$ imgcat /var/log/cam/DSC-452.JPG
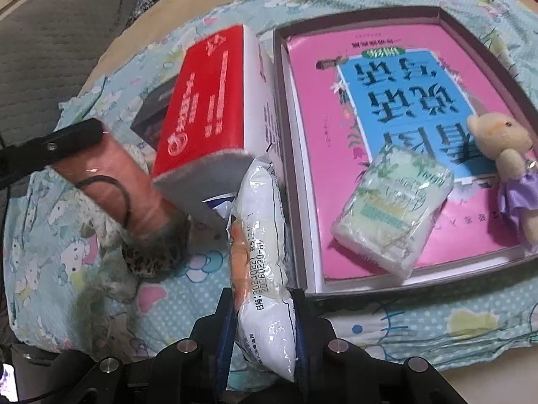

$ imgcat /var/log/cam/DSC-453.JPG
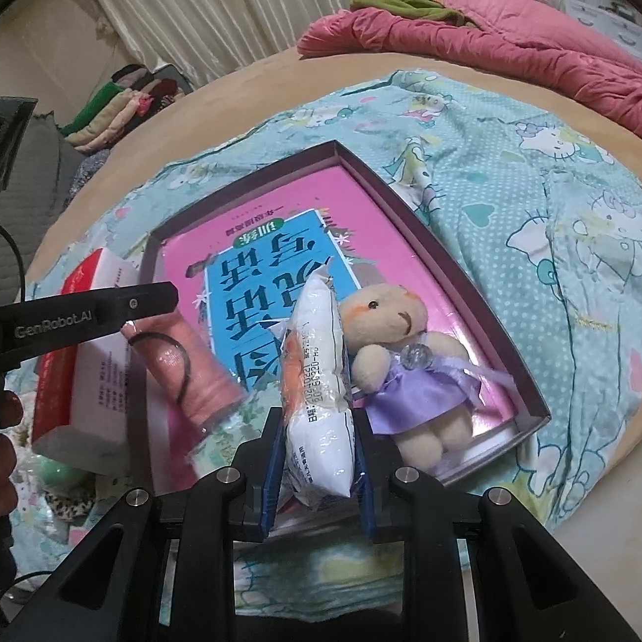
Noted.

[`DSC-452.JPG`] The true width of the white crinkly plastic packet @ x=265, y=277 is 2.4 cm.
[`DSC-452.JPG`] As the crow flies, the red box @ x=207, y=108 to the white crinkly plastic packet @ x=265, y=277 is 11.7 cm.
